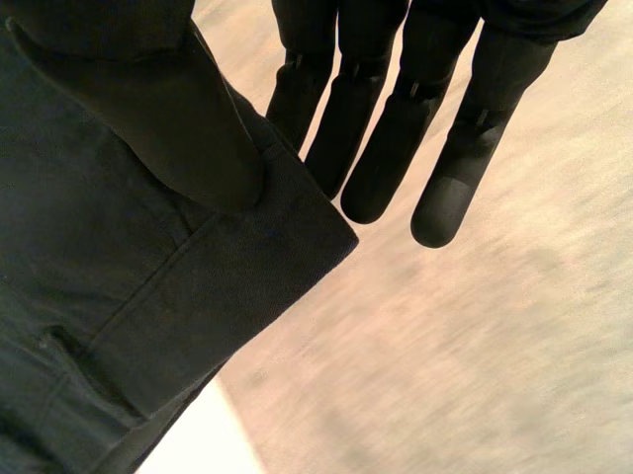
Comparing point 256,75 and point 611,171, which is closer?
point 611,171

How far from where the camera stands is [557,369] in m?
0.527

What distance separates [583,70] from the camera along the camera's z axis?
0.575 m

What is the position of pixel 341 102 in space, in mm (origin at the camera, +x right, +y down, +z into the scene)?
(10, -46, 135)

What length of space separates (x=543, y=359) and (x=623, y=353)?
9.5 centimetres

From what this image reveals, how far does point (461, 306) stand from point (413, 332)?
0.081 m

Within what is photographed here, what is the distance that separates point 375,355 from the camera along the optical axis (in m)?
0.607

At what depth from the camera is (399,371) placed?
592 mm

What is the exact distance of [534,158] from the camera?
22.77 inches

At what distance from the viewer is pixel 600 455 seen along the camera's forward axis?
1.634 feet

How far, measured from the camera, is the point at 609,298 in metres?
0.522

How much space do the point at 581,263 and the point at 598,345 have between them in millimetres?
111

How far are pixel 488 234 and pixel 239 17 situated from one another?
637 millimetres

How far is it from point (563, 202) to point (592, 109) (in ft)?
0.479

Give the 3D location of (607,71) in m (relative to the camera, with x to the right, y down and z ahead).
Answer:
(0.431, -0.238, 0.565)

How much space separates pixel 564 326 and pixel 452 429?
0.699 ft

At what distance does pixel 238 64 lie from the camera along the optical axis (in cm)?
77.1

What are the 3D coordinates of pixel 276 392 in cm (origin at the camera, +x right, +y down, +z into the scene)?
(-6.1, 26.4, 64.5)

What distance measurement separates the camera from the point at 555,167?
568 mm

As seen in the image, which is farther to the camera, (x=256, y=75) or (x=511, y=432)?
(x=256, y=75)
